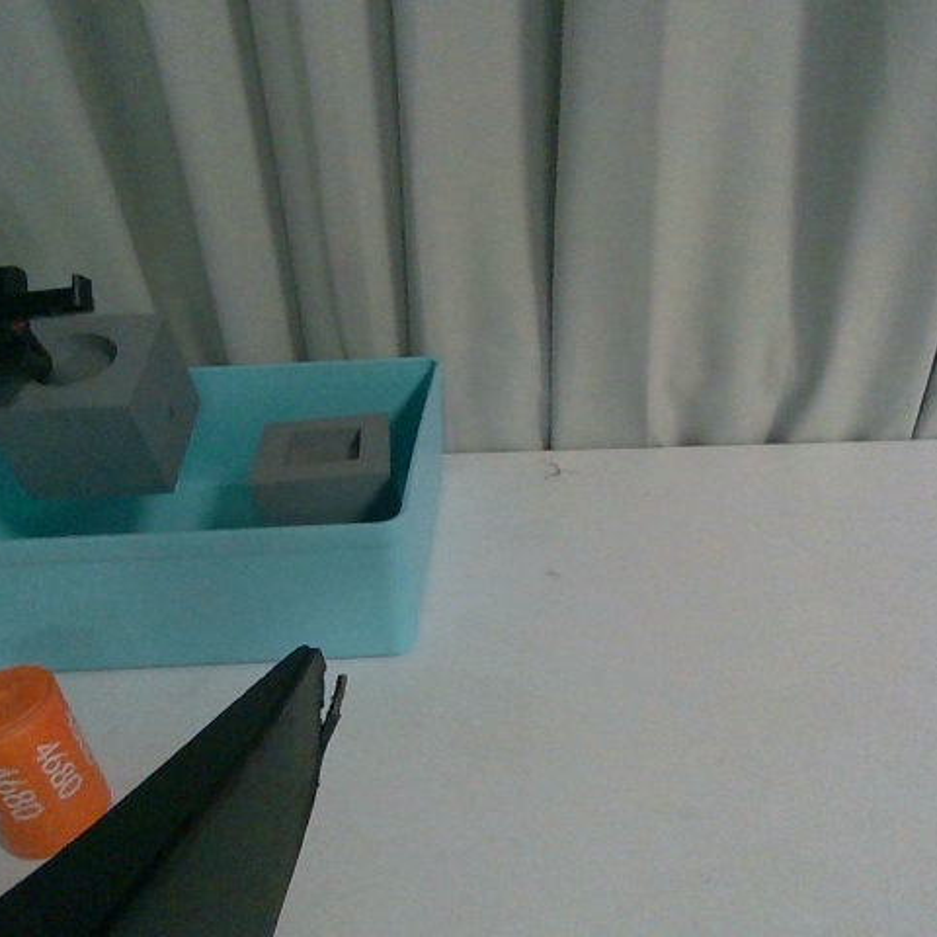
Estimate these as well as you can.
Want the blue box at x=157, y=580 farther from the image centre? Push it from which side, right or left?
Answer: right
From the middle of the image, which direction, left or right, should a sideways sweep go so that it reaches the border having never met the orange cylinder at x=8, y=731?
Answer: right
To line the orange cylinder at x=8, y=731 up horizontally with the gray cube at x=321, y=469 in the image, which way should it slide, right or left?
Answer: right
Sliding the camera sideways to get the gray cube at x=321, y=469 out of the shot quickest, which way should it move, left or right?
Answer: right
If a level laser beam moves upward across the image from its bottom, which of the orange cylinder at x=8, y=731 or the gray cube at x=321, y=469 does it cross first?
Answer: the orange cylinder
